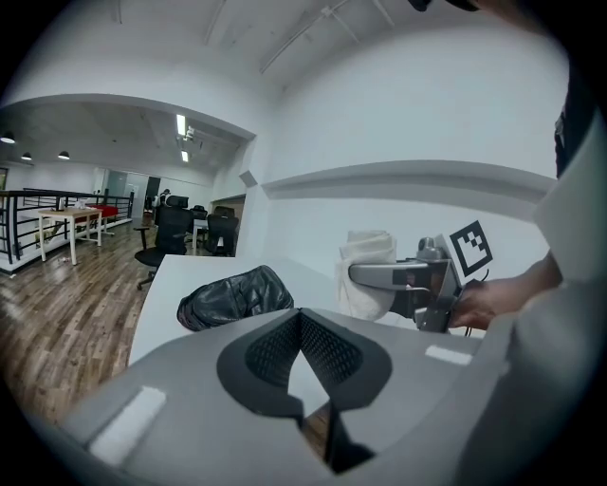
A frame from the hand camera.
How far is the spot at pixel (203,121) from where the picture was taken?
(1) 125 cm (2) 217 cm (3) 72 cm (4) 41 cm
-> (1)
The spot at pixel (180,315) or the spot at pixel (258,126): which one is farther away from the camera?
(1) the spot at pixel (258,126) (2) the spot at pixel (180,315)
-> (1)
Estimate the camera's range to the spot at pixel (206,180).
(1) 500 cm (2) 282 cm
-> (1)
how far away is the spot at pixel (257,245) from the camera in this shot
(1) 177 cm (2) 98 cm (3) 30 cm (4) 54 cm
-> (1)
Estimate the camera's range to the spot at pixel (432,220).
(1) 245 cm (2) 56 cm (3) 26 cm (4) 117 cm
-> (2)
How far away does the spot at pixel (289,251) sit from the point where this was shot?
(1) 138 cm (2) 257 cm
-> (1)
How far is the spot at pixel (432,220) from the spot at pixel (203,121)?
(1) 91 cm (2) 238 cm (3) 147 cm (4) 56 cm
-> (2)
